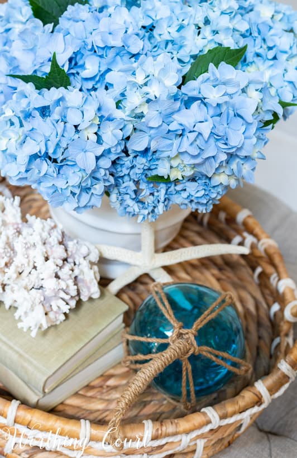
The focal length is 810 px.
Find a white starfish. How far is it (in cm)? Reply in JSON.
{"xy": [158, 259], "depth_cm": 87.2}
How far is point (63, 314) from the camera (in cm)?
79.4
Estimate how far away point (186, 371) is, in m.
0.781
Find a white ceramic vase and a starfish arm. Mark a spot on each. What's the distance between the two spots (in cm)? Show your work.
White ceramic vase: pixel (117, 230), depth ≈ 85.7 cm
Starfish arm: pixel (197, 253), depth ≈ 87.9 cm
Difference across the image ≈ 9.0 cm
Depth difference = 87.9 - 85.7 = 2.2 cm
Straight-line distance = √(difference across the image² + depth difference²) = √(9.0² + 2.2²) = 9.3 cm
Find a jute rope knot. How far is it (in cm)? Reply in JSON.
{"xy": [171, 354], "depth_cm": 73.8}
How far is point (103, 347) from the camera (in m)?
0.815
